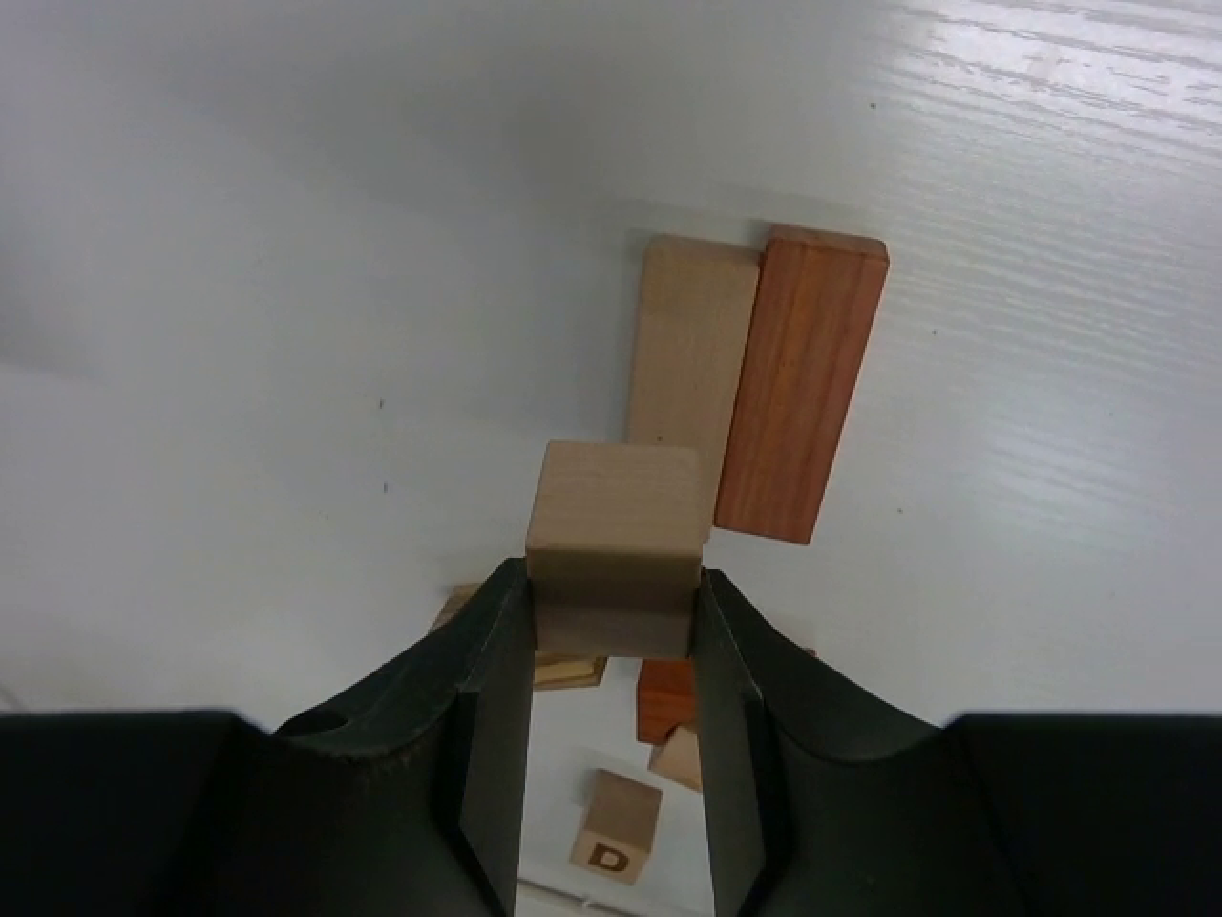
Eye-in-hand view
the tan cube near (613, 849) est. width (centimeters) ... 3.1
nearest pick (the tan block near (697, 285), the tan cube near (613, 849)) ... tan block
